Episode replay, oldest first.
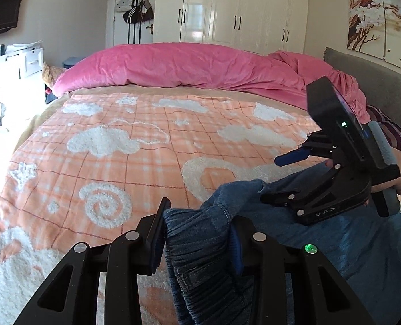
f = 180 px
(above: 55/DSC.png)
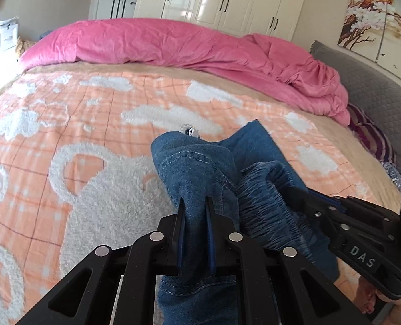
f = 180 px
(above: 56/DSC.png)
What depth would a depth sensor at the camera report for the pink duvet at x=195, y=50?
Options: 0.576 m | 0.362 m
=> 0.576 m
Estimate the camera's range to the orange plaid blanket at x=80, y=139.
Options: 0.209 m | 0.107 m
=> 0.209 m
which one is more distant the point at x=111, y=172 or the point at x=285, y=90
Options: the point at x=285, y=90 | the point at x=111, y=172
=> the point at x=285, y=90
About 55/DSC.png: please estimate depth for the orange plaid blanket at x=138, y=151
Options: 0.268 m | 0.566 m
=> 0.268 m
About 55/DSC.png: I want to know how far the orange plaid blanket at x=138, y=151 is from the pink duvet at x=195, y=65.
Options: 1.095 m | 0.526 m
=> 0.526 m
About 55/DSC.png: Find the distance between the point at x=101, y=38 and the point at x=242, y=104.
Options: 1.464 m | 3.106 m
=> 3.106 m
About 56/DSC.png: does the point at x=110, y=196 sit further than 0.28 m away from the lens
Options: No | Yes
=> No
